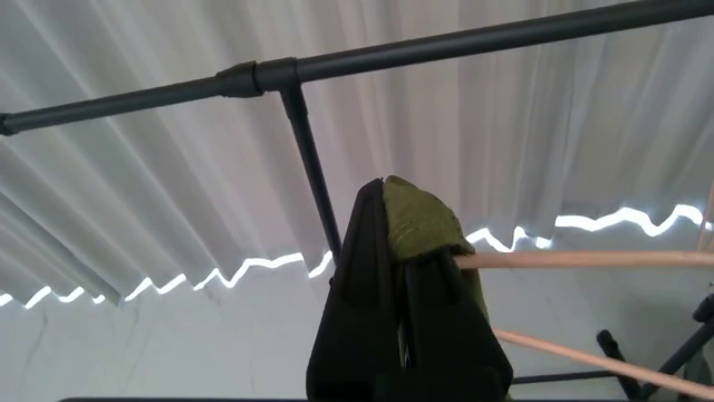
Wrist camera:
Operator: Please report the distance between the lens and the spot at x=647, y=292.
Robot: approximately 123.9 centimetres
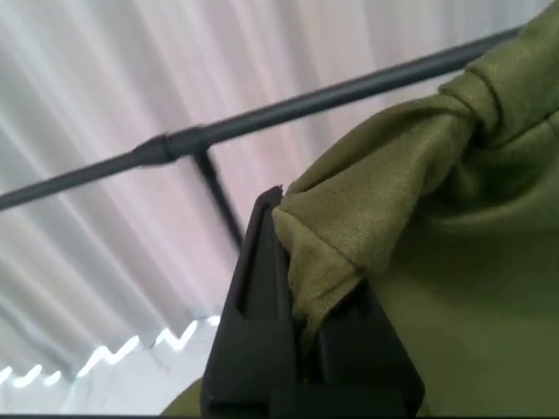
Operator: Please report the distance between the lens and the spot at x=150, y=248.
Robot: approximately 136.9 centimetres
